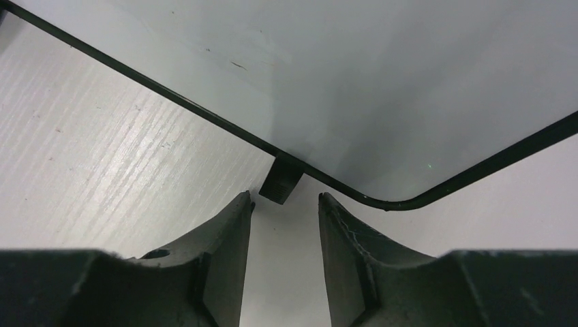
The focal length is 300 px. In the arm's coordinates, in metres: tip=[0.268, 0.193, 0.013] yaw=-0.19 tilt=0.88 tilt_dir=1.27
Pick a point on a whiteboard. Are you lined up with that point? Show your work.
Whiteboard: pixel (392, 88)
Going straight down, the gripper lands at: (283, 196)
Gap right in the picture ~ 0.057 m
Gap up in the picture ~ 0.057 m
Picture right, in the arm's axes = (cos(yaw), sin(yaw)) = (cos(-0.19), sin(-0.19)) = (0.982, -0.189)
Picture up, in the arm's axes = (-sin(yaw), cos(yaw)) = (0.189, 0.982)
Move = gap right * picture right + gap up * picture up = 0.057 * (0.982, -0.189) + 0.057 * (0.189, 0.982) = (0.067, 0.045) m
Target = tip + move = (0.268, 0.193) + (0.067, 0.045) = (0.335, 0.238) m
Length of the move = sqrt(0.067**2 + 0.045**2) = 0.081 m
Lined up (within 0.02 m)? 0.081 >= 0.02, so no
